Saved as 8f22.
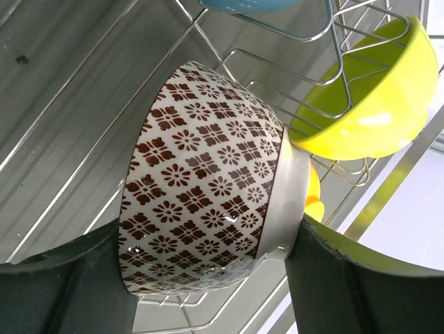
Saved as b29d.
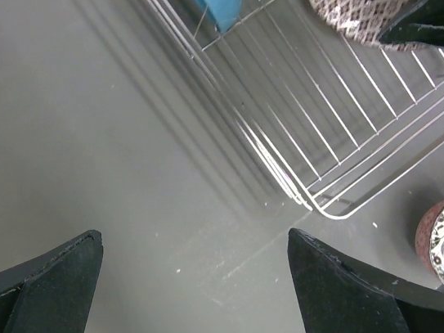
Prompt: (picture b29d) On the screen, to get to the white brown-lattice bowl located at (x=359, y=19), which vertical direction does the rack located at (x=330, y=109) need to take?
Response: Up.

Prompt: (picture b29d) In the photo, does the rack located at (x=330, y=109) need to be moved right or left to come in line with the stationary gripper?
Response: Left.

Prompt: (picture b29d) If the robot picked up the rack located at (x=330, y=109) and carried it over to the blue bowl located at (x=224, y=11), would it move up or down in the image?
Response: Up.

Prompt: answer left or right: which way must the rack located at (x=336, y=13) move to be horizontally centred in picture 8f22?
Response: Left.

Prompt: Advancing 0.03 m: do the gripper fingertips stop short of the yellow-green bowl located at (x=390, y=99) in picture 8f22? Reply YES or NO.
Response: YES.

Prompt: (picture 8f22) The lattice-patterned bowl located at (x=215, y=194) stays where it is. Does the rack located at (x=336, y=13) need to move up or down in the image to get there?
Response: Down.

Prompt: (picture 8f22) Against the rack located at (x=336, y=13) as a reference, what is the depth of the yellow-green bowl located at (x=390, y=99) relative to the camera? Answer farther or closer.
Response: Closer.

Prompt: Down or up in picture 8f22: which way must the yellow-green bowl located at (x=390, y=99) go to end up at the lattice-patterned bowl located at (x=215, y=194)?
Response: Down.

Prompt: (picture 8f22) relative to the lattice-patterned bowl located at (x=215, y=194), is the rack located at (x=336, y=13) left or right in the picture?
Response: Right.

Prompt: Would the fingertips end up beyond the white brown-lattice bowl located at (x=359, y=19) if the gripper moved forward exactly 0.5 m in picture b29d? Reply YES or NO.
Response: YES.

